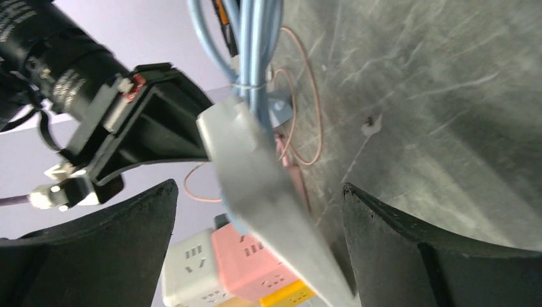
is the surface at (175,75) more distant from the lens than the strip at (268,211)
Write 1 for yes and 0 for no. 1
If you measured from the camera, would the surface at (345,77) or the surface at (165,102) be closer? surface at (165,102)
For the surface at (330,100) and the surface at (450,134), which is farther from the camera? surface at (330,100)
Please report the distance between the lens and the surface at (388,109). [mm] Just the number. 186
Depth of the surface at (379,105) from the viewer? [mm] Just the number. 194
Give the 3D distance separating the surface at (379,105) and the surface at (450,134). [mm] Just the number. 60
